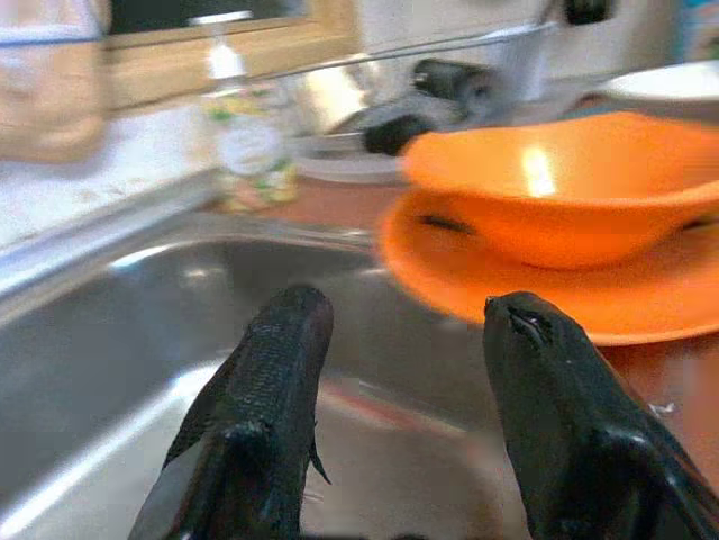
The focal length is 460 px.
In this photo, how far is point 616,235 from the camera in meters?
0.20

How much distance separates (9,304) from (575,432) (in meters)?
0.42

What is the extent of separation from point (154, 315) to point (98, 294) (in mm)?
53

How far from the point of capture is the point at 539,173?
329 millimetres

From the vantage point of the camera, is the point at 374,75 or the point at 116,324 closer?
the point at 116,324

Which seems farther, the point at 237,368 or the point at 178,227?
the point at 178,227

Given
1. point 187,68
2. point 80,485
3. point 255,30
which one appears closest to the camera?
point 80,485

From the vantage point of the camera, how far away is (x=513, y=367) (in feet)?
0.28

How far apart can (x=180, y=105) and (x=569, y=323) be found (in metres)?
0.54

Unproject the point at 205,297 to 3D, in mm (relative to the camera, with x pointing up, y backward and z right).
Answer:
(-26, -433, -151)

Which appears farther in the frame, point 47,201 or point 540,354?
point 47,201

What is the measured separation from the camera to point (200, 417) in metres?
0.06

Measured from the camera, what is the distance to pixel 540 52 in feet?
2.08

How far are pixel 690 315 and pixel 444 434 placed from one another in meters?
0.23

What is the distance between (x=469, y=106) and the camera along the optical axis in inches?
22.73

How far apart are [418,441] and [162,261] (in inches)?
10.77

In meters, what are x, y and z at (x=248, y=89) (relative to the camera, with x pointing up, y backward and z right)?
(0.173, -0.433, -0.109)

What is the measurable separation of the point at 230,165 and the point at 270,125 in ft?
0.18

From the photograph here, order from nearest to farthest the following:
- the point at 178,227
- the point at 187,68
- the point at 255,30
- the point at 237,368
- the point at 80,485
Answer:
the point at 237,368 < the point at 80,485 < the point at 178,227 < the point at 187,68 < the point at 255,30

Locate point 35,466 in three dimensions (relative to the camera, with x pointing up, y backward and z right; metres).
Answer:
(-0.154, -0.356, -0.258)

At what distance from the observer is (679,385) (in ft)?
0.59

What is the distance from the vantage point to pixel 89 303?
1.224ft

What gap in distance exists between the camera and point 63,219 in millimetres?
436
